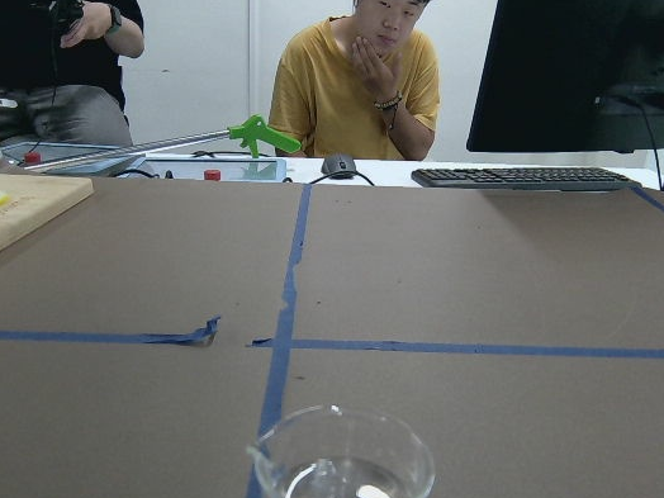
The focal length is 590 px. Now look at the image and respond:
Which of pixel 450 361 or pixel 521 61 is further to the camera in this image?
pixel 521 61

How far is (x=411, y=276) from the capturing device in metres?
0.45

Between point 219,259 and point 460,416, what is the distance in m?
0.25

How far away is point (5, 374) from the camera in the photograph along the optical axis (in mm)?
303

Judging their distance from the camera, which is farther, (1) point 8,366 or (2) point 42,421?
(1) point 8,366

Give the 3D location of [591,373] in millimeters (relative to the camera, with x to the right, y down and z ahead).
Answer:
(146, 70, 331)

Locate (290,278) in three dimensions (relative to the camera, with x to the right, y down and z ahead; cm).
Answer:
(-3.1, 2.2, 44.1)

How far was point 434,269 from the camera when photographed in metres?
0.47

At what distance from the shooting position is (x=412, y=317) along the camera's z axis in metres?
0.39

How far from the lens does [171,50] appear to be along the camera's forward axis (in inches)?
97.60

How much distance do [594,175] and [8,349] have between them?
1183mm

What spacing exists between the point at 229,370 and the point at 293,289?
11.4 centimetres

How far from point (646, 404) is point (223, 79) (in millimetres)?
2446

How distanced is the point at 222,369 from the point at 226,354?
0.052 feet

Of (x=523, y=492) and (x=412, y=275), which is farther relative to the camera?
(x=412, y=275)

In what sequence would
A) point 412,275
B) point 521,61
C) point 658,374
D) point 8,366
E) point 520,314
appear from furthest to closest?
point 521,61 > point 412,275 > point 520,314 > point 658,374 > point 8,366

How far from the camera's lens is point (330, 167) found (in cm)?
123.0

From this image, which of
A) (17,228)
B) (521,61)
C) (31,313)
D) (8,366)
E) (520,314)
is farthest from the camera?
(521,61)

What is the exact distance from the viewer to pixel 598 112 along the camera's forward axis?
80.9cm

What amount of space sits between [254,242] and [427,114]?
135.3 cm

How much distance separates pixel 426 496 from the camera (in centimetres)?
22.7

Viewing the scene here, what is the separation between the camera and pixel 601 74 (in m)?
0.78

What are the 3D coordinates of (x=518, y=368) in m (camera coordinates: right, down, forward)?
(0.106, 0.068, 0.333)
